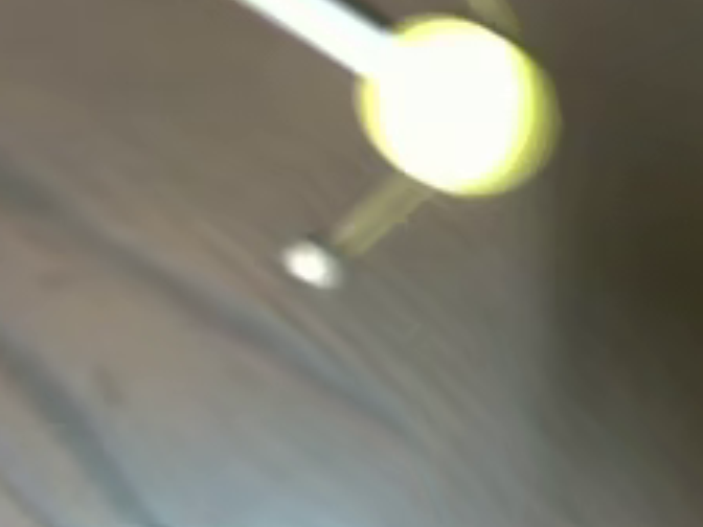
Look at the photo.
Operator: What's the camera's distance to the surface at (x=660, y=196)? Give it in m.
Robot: ~0.302m
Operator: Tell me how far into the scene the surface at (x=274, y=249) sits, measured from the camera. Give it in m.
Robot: ~0.316m
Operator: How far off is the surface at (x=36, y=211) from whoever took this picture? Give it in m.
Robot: ~0.328m
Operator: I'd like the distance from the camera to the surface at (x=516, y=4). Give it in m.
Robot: ~0.318m
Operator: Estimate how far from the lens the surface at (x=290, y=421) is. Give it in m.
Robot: ~0.307m
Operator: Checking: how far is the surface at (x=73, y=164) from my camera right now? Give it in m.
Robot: ~0.329m
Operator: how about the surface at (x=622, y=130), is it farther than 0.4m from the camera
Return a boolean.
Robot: False
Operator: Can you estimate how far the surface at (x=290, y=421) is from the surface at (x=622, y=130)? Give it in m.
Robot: ~0.132m
